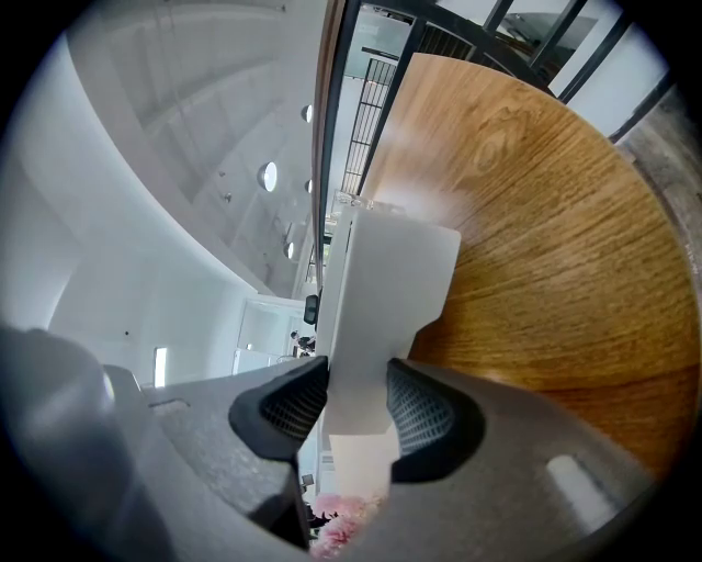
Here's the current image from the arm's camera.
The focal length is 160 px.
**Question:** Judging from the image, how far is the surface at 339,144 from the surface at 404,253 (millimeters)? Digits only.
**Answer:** 6394

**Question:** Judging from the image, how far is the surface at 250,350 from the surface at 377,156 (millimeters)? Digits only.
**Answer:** 3485

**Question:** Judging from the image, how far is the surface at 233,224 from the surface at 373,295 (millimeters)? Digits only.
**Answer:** 4459

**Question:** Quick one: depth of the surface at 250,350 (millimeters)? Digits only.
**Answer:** 2690

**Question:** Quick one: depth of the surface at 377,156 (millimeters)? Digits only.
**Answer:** 416

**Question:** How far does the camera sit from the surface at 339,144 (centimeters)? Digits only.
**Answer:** 464.0

